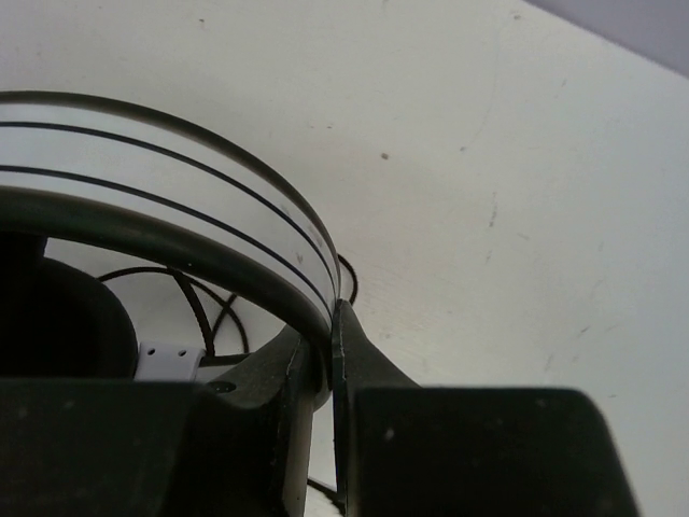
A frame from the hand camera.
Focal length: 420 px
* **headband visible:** 1
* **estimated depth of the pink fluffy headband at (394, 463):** can't see any pink fluffy headband
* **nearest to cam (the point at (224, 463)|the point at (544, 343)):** the point at (224, 463)
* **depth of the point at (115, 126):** 8 centimetres
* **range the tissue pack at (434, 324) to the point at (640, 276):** can't see any tissue pack
